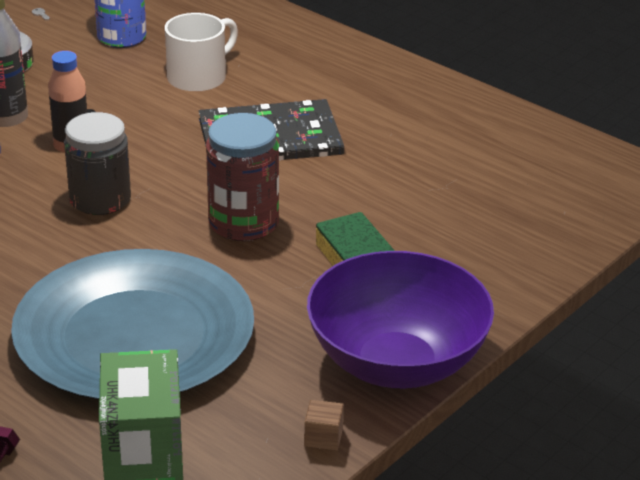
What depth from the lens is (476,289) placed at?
1.735 m

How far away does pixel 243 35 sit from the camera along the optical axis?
2.322 meters

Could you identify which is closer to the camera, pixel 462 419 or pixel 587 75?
pixel 462 419

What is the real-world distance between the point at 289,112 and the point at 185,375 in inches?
21.38

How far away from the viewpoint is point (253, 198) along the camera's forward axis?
1869mm

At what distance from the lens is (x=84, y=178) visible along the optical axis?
6.274 ft

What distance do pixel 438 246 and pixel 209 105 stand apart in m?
0.428

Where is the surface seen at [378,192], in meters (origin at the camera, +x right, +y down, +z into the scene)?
(0.073, -0.059, 1.998)

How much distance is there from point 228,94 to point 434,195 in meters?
0.357

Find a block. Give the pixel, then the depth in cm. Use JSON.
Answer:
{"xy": [323, 425], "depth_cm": 160.1}

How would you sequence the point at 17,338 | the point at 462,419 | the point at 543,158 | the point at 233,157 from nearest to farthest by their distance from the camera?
the point at 17,338, the point at 233,157, the point at 543,158, the point at 462,419

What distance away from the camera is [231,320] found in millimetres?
1764

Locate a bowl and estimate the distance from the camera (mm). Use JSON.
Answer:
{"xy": [399, 317], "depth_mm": 1779}

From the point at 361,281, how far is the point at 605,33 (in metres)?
2.416

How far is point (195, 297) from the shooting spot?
5.930 ft

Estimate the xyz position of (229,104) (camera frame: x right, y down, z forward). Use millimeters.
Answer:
(-122, -182, 2164)

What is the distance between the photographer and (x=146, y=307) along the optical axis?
1797mm

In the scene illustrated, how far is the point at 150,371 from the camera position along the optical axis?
1447mm

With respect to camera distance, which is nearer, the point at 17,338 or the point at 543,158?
the point at 17,338
